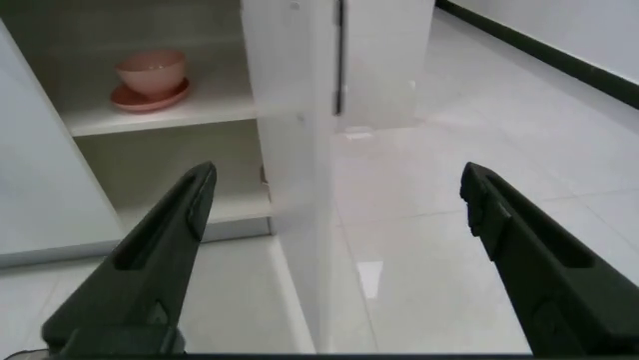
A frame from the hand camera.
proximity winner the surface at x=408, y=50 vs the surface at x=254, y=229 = the surface at x=254, y=229
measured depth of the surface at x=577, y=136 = 51.7 inches
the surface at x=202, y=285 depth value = 33.0 inches
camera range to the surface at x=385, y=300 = 32.1 inches
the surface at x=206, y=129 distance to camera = 41.7 inches
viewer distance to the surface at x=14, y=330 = 30.1 inches
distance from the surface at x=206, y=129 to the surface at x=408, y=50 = 31.6 inches
